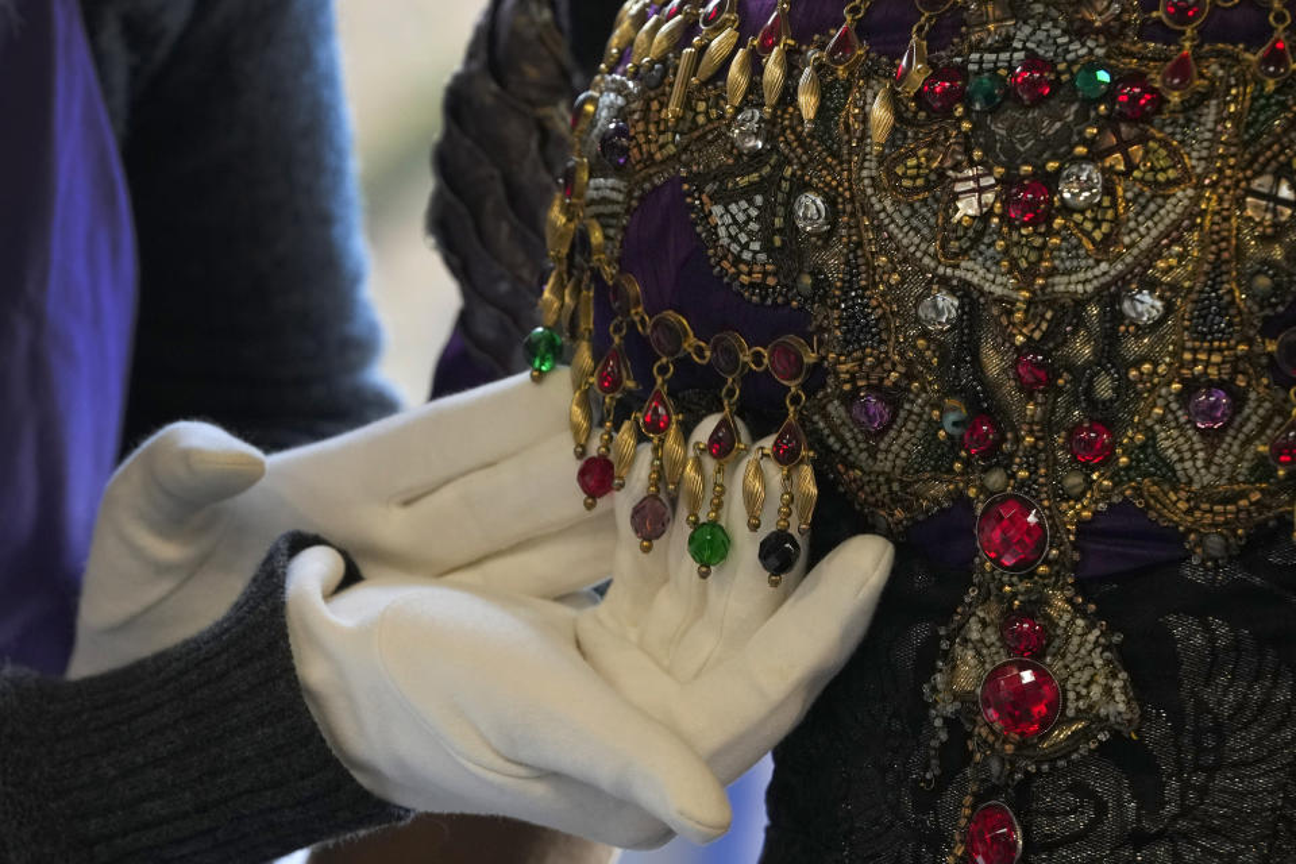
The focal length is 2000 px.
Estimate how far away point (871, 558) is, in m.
0.594
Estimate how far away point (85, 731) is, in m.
0.679
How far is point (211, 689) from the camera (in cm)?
66.6
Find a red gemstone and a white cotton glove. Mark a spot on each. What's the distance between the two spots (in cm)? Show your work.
Red gemstone: pixel (1021, 698), depth ~ 57.0 cm
White cotton glove: pixel (575, 677), depth ~ 60.6 cm
Difference across the image ~ 12.8 cm
Depth difference = 60.6 - 57.0 = 3.6 cm
Straight-line distance = sqrt(difference across the image**2 + depth difference**2) = sqrt(12.8**2 + 3.6**2) = 13.3 cm
